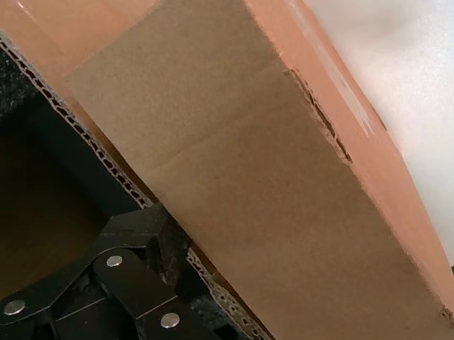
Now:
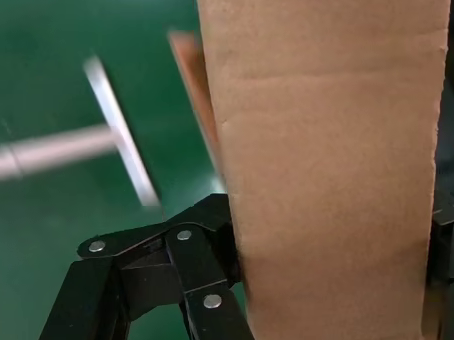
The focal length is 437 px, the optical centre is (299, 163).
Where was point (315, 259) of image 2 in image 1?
moved
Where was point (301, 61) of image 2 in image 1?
moved
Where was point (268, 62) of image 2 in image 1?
moved
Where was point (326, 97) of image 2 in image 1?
moved
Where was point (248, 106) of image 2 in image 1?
moved
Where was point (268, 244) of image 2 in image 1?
moved
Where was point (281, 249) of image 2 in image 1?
moved
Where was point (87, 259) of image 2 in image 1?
on the gripper
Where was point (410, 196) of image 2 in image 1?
moved
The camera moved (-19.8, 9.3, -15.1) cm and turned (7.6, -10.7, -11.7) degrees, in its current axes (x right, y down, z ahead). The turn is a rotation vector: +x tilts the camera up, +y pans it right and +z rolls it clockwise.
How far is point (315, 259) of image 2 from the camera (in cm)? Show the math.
In image 1: it moved, so can't triangulate
Estimated depth ≈ 12.6 cm
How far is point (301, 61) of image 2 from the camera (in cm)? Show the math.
In image 1: it moved, so can't triangulate
Estimated depth ≈ 10.3 cm
